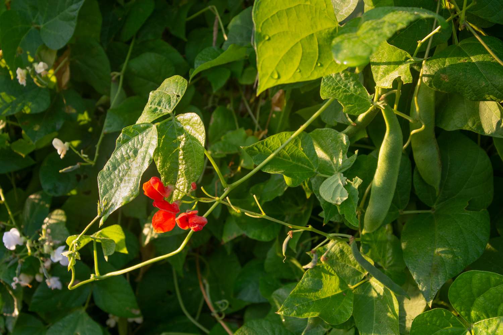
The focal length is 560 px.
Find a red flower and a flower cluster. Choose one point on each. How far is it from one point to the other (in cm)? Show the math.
Red flower: at (191, 221), depth ~ 54.2 cm
Flower cluster: at (170, 209), depth ~ 54.5 cm
Offset across the image ~ 2.4 cm
Depth offset = 54.5 - 54.2 = 0.3 cm
Straight-line distance = sqrt(offset across the image**2 + depth offset**2) = sqrt(2.4**2 + 0.3**2) = 2.4 cm
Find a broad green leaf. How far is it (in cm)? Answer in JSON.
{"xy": [374, 32], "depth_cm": 40.8}
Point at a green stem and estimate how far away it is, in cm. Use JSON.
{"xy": [216, 169], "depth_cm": 56.3}
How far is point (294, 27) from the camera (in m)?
0.46
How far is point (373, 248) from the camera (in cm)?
59.4
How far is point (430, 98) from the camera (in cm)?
56.2
